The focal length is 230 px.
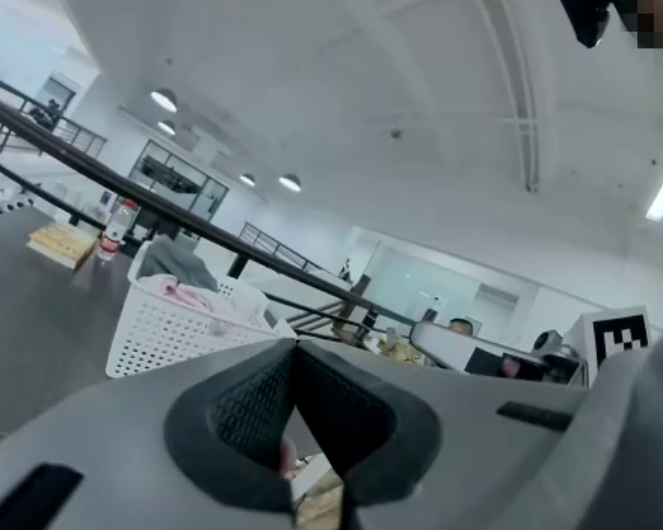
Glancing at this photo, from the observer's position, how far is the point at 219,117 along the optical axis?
4281 millimetres

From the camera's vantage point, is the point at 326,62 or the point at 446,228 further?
the point at 446,228

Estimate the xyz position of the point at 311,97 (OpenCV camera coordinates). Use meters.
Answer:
(-0.247, -2.773, 3.182)

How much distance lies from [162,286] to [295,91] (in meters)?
4.071

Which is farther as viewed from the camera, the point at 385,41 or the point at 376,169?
the point at 376,169

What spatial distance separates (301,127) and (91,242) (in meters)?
4.399

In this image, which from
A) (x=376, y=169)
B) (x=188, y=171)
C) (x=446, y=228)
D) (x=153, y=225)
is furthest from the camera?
(x=153, y=225)

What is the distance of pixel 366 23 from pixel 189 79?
3772 mm

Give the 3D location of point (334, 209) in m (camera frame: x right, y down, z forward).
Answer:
(0.084, -1.227, 4.967)

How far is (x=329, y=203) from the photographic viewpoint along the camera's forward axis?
16.547 ft

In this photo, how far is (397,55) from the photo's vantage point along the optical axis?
201.1 cm

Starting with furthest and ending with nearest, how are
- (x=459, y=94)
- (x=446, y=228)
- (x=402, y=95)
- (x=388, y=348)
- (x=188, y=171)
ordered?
(x=188, y=171) > (x=446, y=228) > (x=402, y=95) > (x=459, y=94) > (x=388, y=348)

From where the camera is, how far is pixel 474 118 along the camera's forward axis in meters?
2.459

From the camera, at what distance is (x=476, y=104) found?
2256 mm

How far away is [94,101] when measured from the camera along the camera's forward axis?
2.510m

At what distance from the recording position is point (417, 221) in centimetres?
405.1

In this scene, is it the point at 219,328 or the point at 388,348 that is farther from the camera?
the point at 388,348

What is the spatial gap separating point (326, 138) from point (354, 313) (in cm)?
343.4

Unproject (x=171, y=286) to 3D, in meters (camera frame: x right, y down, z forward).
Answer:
(-0.294, 0.049, 0.366)

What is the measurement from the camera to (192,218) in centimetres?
90.3

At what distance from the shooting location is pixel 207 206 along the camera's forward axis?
5648 mm

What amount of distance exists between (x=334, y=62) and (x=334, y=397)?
3.642 m

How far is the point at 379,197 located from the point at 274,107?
9.016ft
